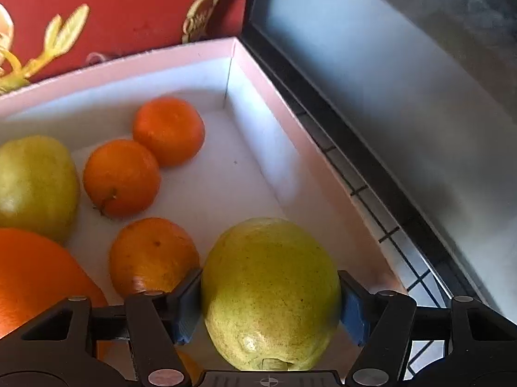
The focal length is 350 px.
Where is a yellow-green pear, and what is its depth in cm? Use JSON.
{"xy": [269, 293], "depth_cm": 11.1}
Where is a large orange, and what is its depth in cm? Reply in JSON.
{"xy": [12, 286], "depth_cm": 10.2}
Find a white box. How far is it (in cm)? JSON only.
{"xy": [316, 184], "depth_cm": 18.0}
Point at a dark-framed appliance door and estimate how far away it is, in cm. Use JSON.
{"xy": [429, 96], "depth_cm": 16.6}
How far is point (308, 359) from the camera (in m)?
0.111
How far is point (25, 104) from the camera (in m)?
0.158
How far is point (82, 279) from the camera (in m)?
0.131
